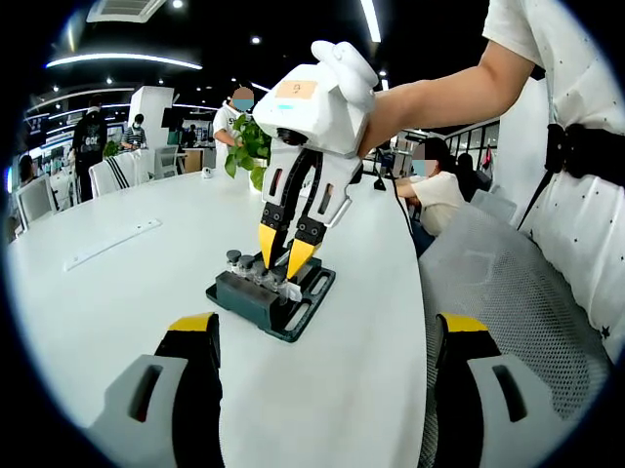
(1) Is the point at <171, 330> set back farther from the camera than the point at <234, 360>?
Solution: no
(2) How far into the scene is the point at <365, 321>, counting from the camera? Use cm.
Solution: 24
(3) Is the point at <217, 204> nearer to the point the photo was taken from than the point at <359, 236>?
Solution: no
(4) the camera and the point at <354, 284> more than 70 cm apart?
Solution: no
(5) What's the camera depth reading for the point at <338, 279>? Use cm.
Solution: 32
